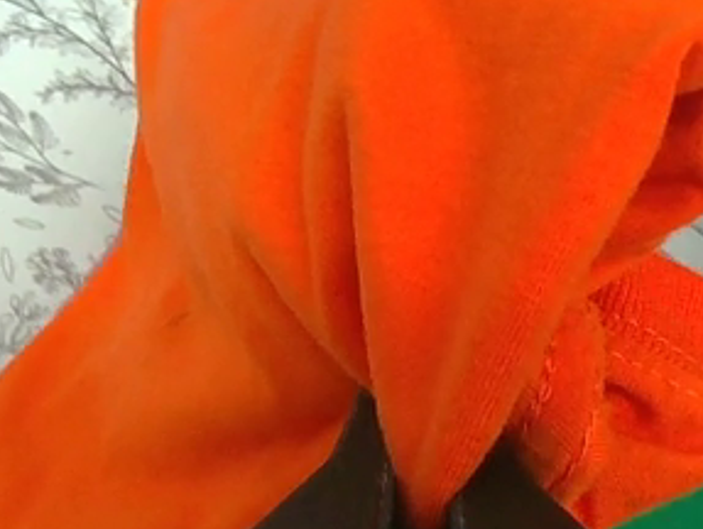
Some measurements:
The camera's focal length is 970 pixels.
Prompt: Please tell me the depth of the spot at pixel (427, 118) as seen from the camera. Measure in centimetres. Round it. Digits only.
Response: 11

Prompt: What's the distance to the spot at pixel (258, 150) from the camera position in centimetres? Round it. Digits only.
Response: 13

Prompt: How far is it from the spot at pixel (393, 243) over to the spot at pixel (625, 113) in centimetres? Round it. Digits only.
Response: 3

